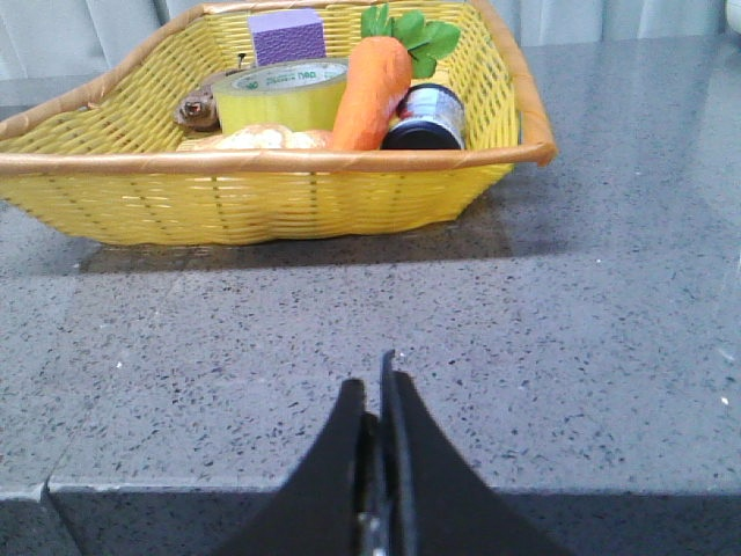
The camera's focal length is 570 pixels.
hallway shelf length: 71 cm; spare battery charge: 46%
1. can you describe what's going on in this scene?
a yellow woven basket with a tan rim sits on a speckled gray surface, holding a carrot with green leaves, a roll of tape, a dark can, a purple block and a few other things. the dark tips of a gripper poke in from the bottom of the picture, and there's nothing between them.
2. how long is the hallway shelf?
71 cm long
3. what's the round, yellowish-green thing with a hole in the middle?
it's a roll of tape.
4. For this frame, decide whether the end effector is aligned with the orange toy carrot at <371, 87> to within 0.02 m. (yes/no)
No.
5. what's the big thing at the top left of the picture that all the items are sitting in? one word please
basket
